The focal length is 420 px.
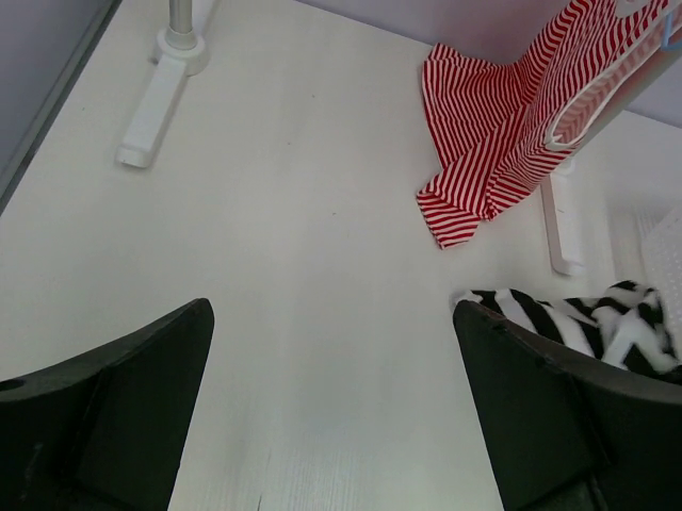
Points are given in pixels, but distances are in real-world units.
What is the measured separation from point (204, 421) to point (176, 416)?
266 millimetres

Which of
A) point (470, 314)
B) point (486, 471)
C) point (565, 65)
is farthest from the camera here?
point (565, 65)

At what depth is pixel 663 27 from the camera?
11.63 inches

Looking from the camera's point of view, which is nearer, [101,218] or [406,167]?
[101,218]

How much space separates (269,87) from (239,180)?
0.153m

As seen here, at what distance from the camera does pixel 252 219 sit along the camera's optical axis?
17.72 inches

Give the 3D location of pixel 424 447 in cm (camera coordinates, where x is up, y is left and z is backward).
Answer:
(-18.1, -7.9, -39.6)

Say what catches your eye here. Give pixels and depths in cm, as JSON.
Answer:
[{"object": "table", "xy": [362, 213], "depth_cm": 49.3}]

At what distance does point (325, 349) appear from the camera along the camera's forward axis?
41.1 centimetres

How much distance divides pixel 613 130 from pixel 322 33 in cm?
51.6

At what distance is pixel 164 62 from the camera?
0.483 metres

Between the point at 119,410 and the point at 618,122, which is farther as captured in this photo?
the point at 618,122

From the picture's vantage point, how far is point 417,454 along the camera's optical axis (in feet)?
1.285

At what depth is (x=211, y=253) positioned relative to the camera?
0.422 metres

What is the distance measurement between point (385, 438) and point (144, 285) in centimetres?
26.9

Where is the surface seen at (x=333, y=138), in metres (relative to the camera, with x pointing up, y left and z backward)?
(0.154, 0.012, -0.530)

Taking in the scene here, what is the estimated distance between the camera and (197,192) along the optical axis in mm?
447

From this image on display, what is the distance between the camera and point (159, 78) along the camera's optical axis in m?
0.472
